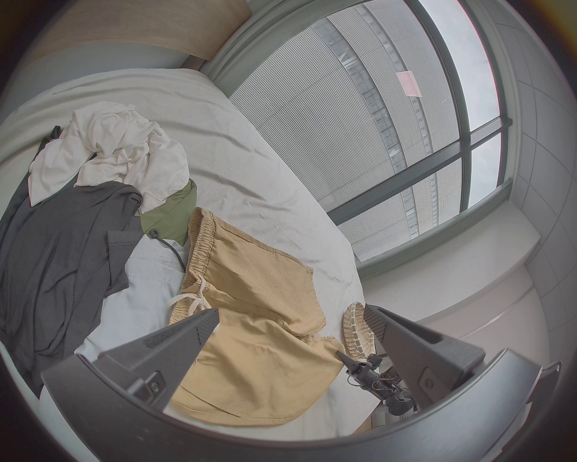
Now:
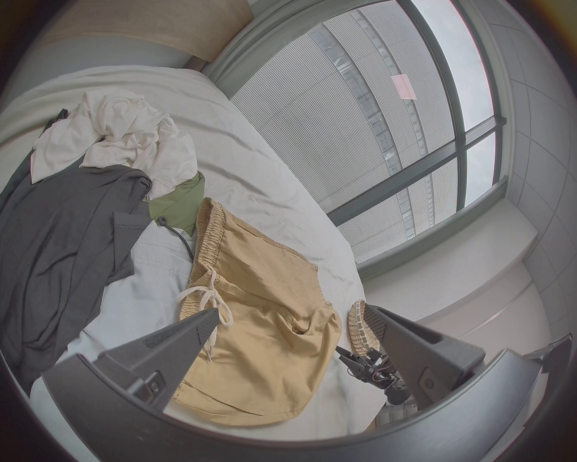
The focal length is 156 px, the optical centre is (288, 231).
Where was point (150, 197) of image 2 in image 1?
[142, 210]
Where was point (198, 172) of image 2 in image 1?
[190, 181]
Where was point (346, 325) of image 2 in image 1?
[340, 327]
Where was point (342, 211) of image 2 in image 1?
[344, 209]
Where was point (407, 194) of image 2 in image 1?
[411, 191]
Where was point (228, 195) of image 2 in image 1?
[222, 201]
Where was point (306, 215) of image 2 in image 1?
[304, 216]
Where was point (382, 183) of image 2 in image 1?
[384, 182]
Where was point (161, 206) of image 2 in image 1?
[152, 219]
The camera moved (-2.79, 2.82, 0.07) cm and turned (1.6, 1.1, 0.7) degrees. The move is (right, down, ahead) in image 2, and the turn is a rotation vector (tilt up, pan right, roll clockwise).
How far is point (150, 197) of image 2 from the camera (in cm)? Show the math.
Match in image 1: (142, 210)
Lens distortion: too large to triangulate
Depth ≈ 19.1 cm
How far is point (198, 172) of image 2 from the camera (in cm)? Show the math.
Match in image 1: (190, 181)
Lens distortion: too large to triangulate
Depth ≈ 30.6 cm
